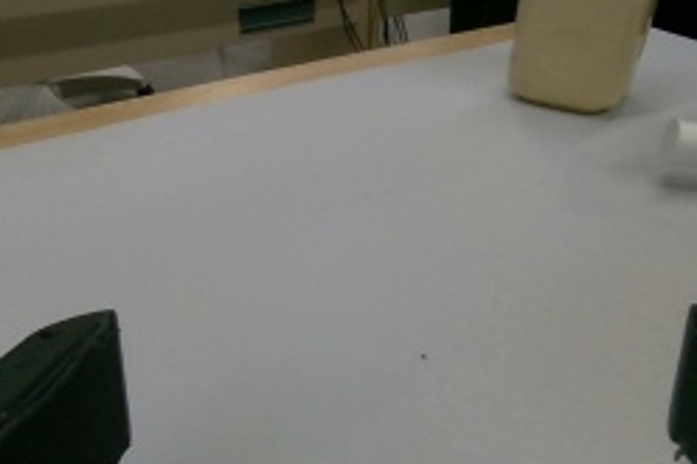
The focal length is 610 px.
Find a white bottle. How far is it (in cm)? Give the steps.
Position in the image: (585, 4)
Edge pixels: (519, 16), (643, 41)
Apparent size = √((643 - 519)² + (41 - 16)²) = 126 px
Actual size ≈ 8.2 cm
Depth = focal length · actual size / apparent size = 610 · 8.2 / 126 = 39.7 cm
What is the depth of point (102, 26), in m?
1.34
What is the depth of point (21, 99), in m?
1.72
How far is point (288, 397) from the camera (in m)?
0.23
